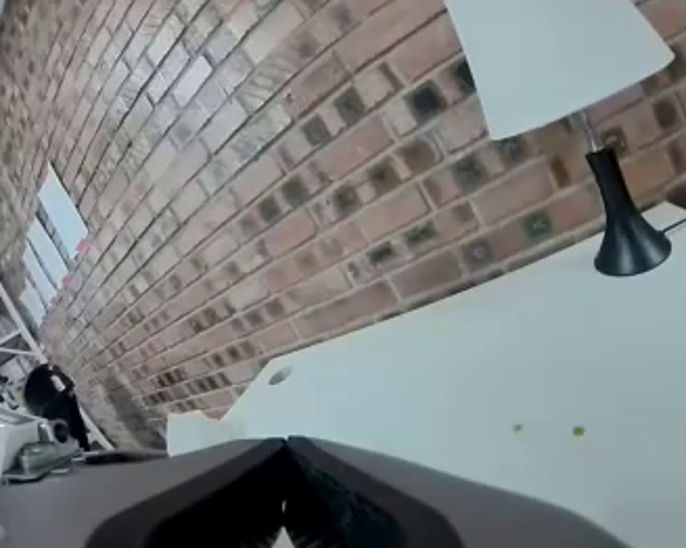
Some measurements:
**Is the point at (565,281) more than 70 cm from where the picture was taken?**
nope

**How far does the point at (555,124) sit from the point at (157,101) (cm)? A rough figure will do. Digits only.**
73

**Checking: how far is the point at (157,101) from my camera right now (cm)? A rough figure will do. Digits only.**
56

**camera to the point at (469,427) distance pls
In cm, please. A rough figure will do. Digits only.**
27

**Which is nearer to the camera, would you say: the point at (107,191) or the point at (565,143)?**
point at (565,143)

